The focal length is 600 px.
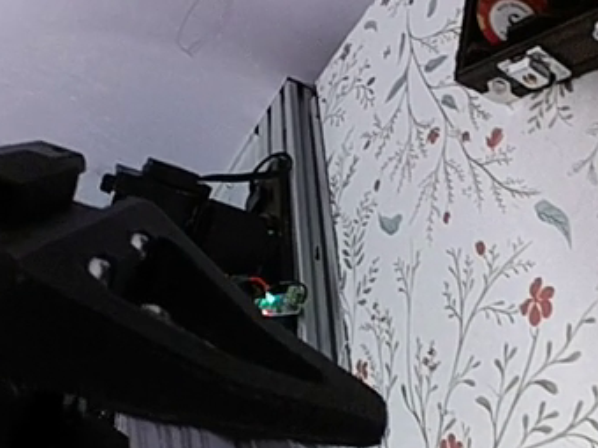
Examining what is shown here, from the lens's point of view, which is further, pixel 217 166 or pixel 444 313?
pixel 217 166

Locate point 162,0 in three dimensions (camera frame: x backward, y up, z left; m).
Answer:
(-0.564, 0.226, 0.135)

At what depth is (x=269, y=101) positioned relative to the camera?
660 mm

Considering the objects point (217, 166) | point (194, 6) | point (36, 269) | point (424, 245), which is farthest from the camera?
point (217, 166)

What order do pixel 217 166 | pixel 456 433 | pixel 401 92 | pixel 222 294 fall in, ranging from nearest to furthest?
pixel 222 294
pixel 456 433
pixel 401 92
pixel 217 166

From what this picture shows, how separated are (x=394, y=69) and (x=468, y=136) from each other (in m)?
0.12

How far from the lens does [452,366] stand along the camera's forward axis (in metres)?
0.27

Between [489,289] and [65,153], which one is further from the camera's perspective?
[489,289]

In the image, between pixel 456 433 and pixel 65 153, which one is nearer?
pixel 65 153

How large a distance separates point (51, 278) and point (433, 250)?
0.818 feet

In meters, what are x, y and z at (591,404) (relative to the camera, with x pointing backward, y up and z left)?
(-0.192, -0.064, -0.107)

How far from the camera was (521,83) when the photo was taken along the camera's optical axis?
0.27 m

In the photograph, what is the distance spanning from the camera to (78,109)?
65.7cm

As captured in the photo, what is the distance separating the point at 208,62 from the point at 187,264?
0.53m

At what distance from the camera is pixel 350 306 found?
36.7 cm

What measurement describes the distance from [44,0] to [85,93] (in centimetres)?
12.4

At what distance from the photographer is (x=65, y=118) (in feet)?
2.18

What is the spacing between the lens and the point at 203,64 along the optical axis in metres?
0.62

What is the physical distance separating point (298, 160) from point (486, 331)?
297mm

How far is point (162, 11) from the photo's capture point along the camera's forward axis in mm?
574

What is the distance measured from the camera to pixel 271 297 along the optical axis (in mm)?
410

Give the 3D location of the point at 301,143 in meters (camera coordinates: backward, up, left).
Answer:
(-0.532, 0.072, -0.002)

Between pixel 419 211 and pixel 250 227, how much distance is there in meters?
0.17
